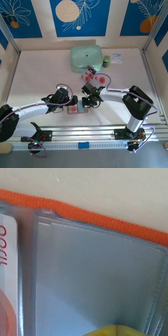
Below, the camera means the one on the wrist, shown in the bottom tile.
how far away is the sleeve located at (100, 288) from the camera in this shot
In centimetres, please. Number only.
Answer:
9
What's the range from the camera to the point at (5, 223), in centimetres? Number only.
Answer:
9
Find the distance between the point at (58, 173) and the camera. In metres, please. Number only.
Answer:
0.09
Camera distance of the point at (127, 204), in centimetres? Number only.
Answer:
8
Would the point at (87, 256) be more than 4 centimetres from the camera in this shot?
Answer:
yes
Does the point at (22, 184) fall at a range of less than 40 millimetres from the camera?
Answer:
no
